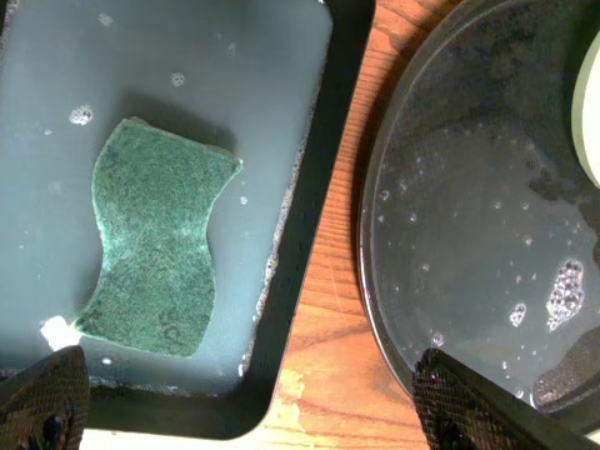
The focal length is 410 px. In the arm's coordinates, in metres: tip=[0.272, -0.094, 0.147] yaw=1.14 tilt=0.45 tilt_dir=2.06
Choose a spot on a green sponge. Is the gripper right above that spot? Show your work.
Green sponge: pixel (155, 238)
Spot straight below the gripper: (182, 264)
Error right in the image ≈ -0.013 m
Error up in the image ≈ 0.015 m
Image right, in the arm's axes = (cos(yaw), sin(yaw)) = (cos(1.14), sin(1.14)) = (0.418, 0.909)
Image up, in the arm's axes = (-sin(yaw), cos(yaw)) = (-0.909, 0.418)
Move = error right × image right + error up × image up = -0.013 × (0.418, 0.909) + 0.015 × (-0.909, 0.418) = (-0.019, -0.006) m
Goal = tip + move = (0.272, -0.094) + (-0.019, -0.006) = (0.253, -0.100) m
Length of the move = √((-0.019)² + (-0.006)²) = 0.01992 m
Lined up (within 0.02 m)? 0.01992 < 0.02, so yes
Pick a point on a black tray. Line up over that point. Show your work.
Black tray: pixel (475, 250)
Spot straight below the gripper: (182, 264)
Error right in the image ≈ 0.212 m
Error up in the image ≈ -0.003 m
Image right, in the arm's axes = (cos(yaw), sin(yaw)) = (cos(1.14), sin(1.14)) = (0.418, 0.909)
Image up, in the arm's axes = (-sin(yaw), cos(yaw)) = (-0.909, 0.418)
Move = error right × image right + error up × image up = 0.212 × (0.418, 0.909) + (-0.003) × (-0.909, 0.418) = (0.091, 0.191) m
Goal = tip + move = (0.272, -0.094) + (0.091, 0.191) = (0.363, 0.097) m
Length of the move = √(0.091² + 0.191²) = 0.212 m
Lined up before moving (within 0.02 m)? 0.212 ≥ 0.02, so no
